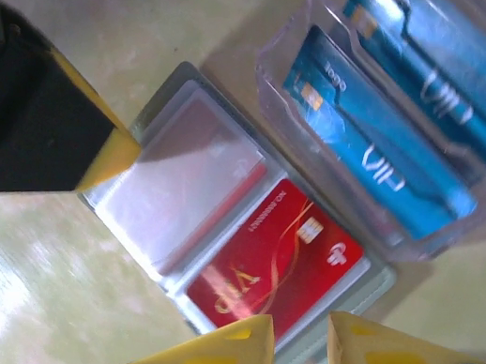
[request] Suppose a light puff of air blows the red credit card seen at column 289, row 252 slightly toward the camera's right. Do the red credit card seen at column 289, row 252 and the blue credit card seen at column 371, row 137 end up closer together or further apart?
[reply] closer together
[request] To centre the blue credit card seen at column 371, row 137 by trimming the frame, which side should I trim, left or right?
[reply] left
